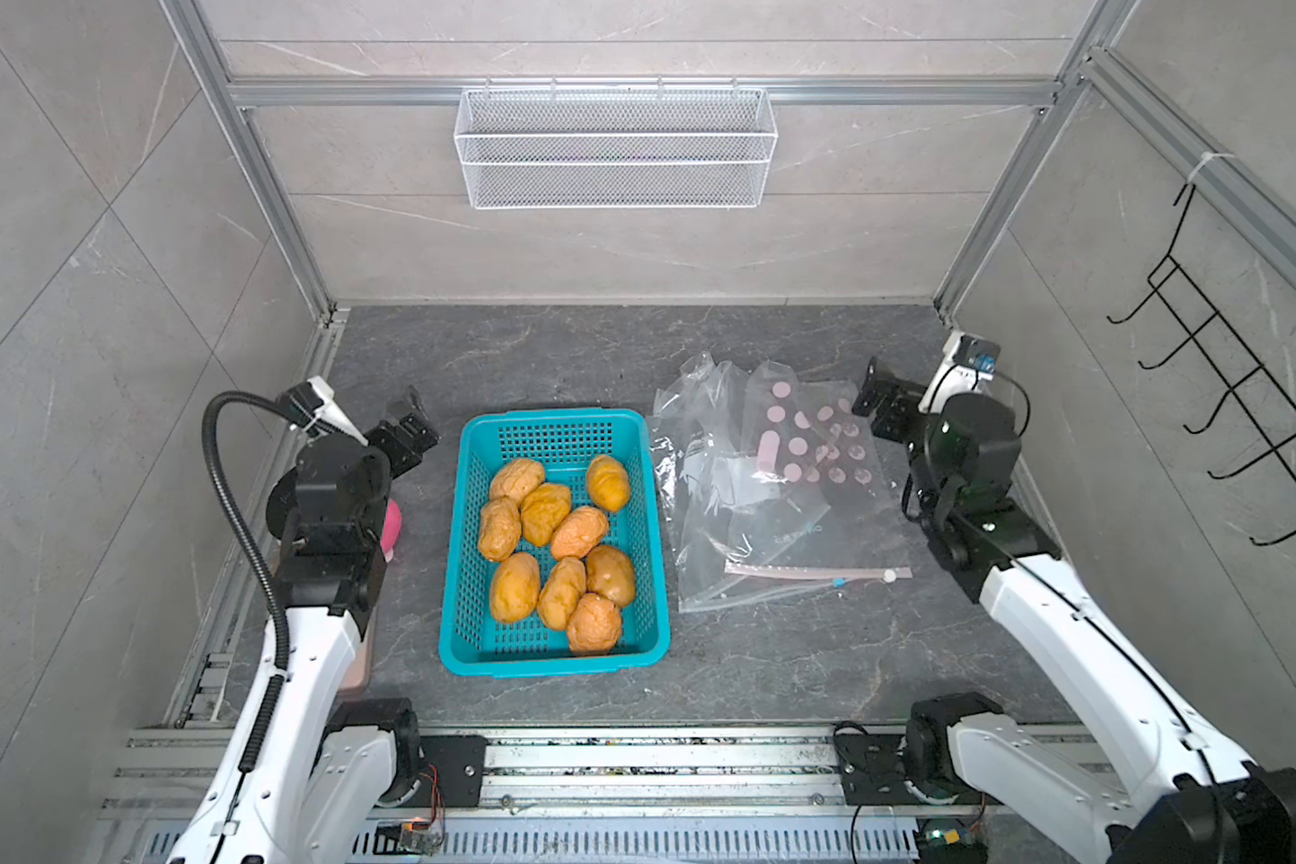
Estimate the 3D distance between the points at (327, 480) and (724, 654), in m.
0.553
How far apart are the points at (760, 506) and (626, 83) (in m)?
0.635
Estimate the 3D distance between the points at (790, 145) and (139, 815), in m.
1.196
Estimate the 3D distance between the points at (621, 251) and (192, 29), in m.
0.693
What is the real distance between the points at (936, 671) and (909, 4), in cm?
86.3
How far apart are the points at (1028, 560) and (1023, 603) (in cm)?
4.2
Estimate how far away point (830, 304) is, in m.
1.248
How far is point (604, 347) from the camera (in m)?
1.173
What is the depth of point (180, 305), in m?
0.860
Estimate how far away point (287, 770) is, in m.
0.442
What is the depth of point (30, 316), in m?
0.637
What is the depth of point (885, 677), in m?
0.822
